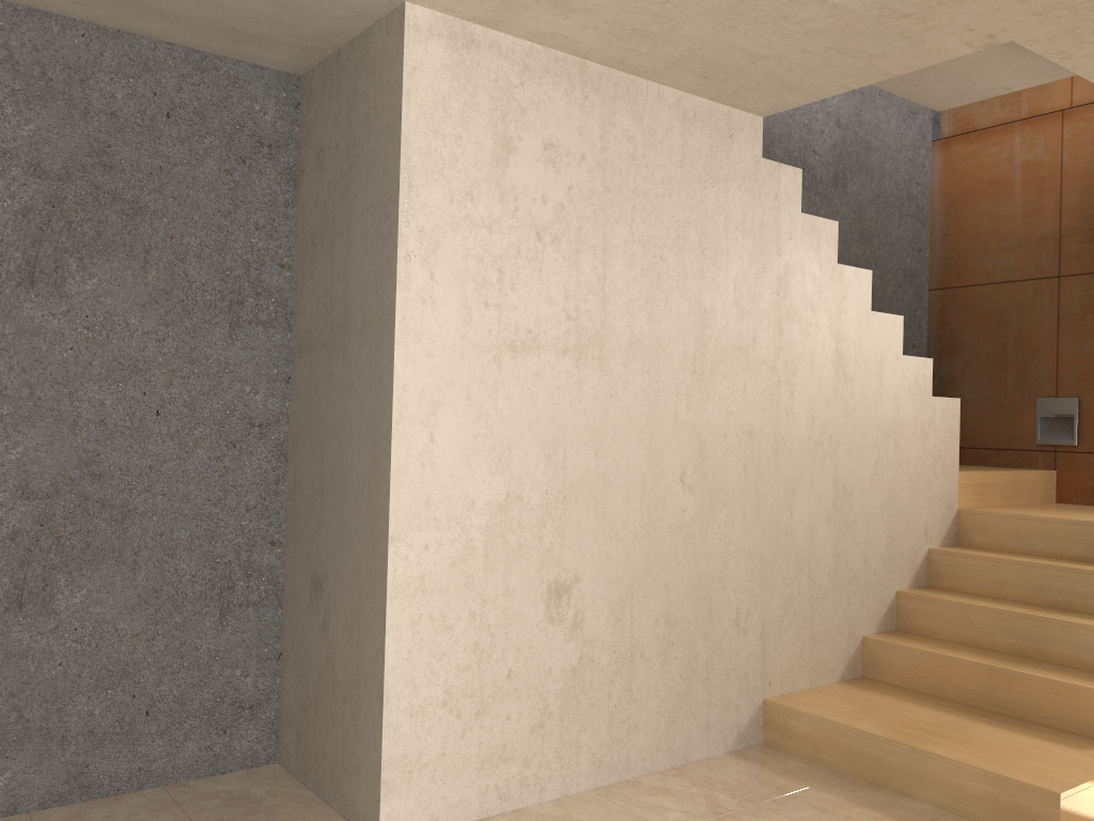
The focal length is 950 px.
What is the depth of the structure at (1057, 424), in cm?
526.8
